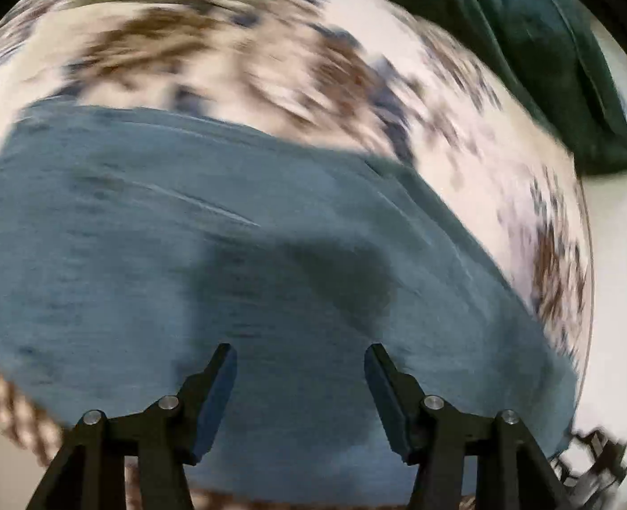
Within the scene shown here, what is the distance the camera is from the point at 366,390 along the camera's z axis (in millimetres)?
166

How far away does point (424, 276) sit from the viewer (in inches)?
7.73

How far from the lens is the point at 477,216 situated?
0.805 feet

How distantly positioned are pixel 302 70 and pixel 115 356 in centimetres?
27.1

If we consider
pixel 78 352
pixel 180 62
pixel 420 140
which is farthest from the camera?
pixel 420 140

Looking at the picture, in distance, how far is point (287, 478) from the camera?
0.442 ft

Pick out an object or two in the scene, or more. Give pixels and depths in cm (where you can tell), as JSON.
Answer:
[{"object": "dark green cloth", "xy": [542, 53]}, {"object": "jeans", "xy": [217, 259], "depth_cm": 15.2}, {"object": "blanket", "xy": [252, 62], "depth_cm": 19.5}]

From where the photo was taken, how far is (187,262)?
14.5cm

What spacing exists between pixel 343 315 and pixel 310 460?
0.104m

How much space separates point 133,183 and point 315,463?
0.730 feet

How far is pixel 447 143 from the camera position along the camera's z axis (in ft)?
0.829

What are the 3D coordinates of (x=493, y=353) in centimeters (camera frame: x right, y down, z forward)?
(18.2, 9.5, 21.2)

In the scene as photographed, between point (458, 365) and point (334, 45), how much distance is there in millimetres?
343

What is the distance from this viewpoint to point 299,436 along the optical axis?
145 millimetres

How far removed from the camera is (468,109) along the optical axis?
0.287 metres

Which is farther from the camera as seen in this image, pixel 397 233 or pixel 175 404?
pixel 397 233

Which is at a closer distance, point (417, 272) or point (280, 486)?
point (280, 486)

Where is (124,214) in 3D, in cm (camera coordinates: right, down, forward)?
(-11.7, -2.7, 13.6)
